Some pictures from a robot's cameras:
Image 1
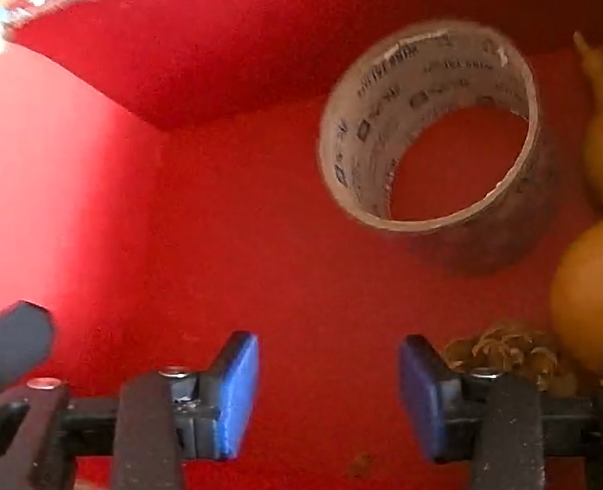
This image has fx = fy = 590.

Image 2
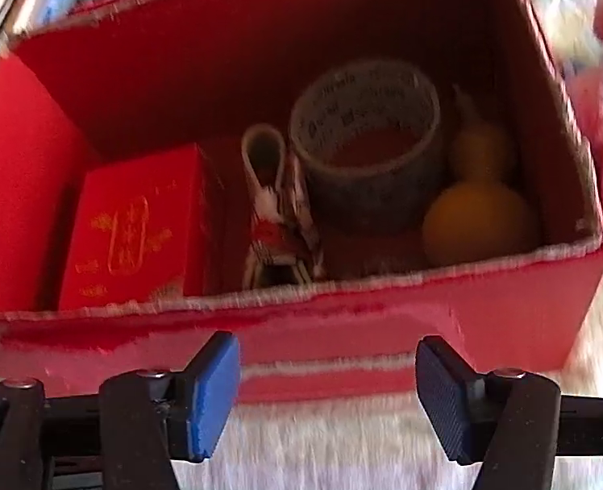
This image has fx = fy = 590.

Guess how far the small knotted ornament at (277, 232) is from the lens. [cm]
25.3 cm.
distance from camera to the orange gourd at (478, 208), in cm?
23.0 cm.
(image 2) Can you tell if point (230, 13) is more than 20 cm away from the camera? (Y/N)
Y.
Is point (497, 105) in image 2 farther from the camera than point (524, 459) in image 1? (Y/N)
Y.
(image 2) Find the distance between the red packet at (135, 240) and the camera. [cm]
26.3 cm.
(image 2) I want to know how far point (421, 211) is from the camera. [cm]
26.2 cm.
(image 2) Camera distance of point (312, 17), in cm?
26.0 cm.
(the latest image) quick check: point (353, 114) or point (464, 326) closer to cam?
Point (464, 326).
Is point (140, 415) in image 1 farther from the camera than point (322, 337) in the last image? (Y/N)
N.
